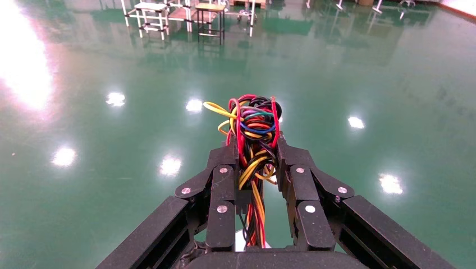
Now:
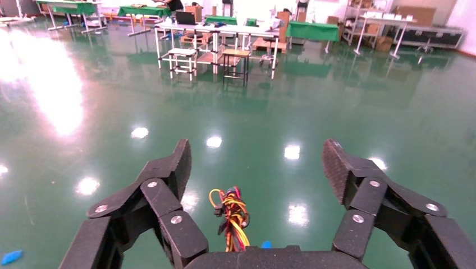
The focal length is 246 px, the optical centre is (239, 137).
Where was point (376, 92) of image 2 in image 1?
[357, 50]
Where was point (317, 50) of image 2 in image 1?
[298, 5]
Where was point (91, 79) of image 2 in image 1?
[52, 40]
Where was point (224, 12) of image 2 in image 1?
out of view
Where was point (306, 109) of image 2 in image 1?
[286, 68]
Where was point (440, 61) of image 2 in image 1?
[421, 16]
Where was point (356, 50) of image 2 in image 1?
[338, 5]
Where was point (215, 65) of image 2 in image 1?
[189, 22]
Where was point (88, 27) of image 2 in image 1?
out of view
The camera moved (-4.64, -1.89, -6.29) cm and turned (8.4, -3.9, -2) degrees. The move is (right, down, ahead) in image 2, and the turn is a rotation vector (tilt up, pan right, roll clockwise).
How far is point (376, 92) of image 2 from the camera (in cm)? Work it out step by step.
Match in image 1: (357, 50)
Lens distortion: small
Without the rotation = (357, 50) rotated by (-8.4, 3.9, 2) degrees = (376, 91)
Disparity in y = 91 - 92 = -1 px, too small to triangulate
Depth ~ 392.8 cm
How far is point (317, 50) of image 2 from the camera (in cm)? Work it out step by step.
Match in image 1: (298, 5)
Lens distortion: small
Without the rotation = (298, 5) rotated by (-8.4, 3.9, 2) degrees = (315, 49)
Disparity in x = 315 - 317 = -2 px, too small to triangulate
Depth ~ 626.5 cm
